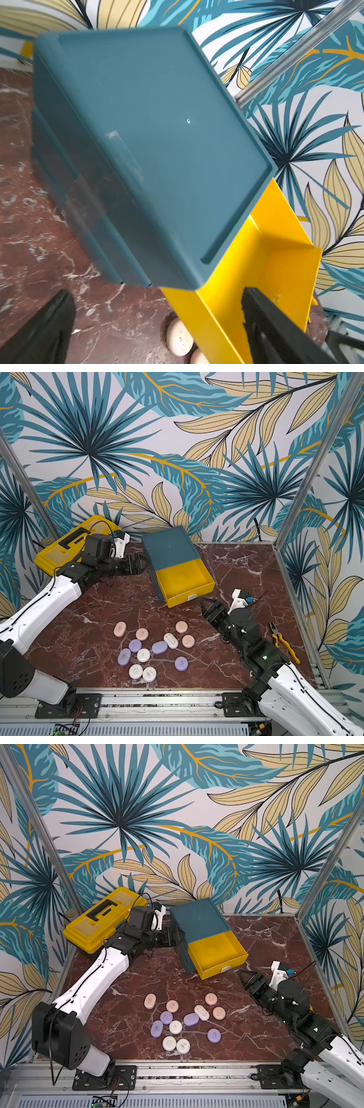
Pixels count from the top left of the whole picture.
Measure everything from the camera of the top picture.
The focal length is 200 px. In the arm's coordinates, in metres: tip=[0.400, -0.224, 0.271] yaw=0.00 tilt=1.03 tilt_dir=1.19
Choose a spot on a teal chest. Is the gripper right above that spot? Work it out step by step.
Teal chest: at (150, 142)
Spot straight below the gripper: (64, 288)
Gap right in the picture ≈ 0.010 m
Gap up in the picture ≈ 0.102 m
Picture right, in the arm's axes = (cos(yaw), sin(yaw)) = (cos(0.00), sin(0.00)) = (1.000, 0.000)
Picture up, in the arm's axes = (-sin(yaw), cos(yaw)) = (0.000, 1.000)
Move = gap right × picture right + gap up × picture up = 0.010 × (1.000, 0.000) + 0.102 × (0.000, 1.000) = (0.010, 0.102) m
Goal = tip + move = (0.400, -0.224) + (0.010, 0.102) = (0.410, -0.122) m
Length of the move = √(0.010² + 0.102²) = 0.102 m
Lined up (within 0.02 m)? 0.102 ≥ 0.02, so no
